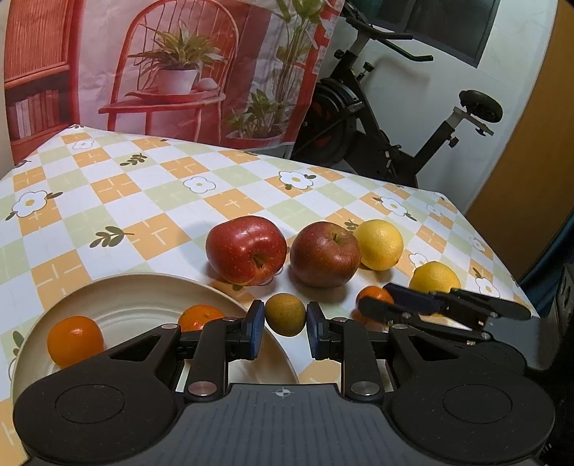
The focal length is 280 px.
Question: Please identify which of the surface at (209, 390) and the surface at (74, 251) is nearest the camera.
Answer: The surface at (209, 390).

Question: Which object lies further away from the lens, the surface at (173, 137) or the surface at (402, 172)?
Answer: The surface at (402, 172).

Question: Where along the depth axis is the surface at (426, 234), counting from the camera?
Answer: 42.3 cm.

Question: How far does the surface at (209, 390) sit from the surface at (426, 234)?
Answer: 44.5 cm.

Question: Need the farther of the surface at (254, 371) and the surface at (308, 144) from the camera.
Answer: The surface at (308, 144).

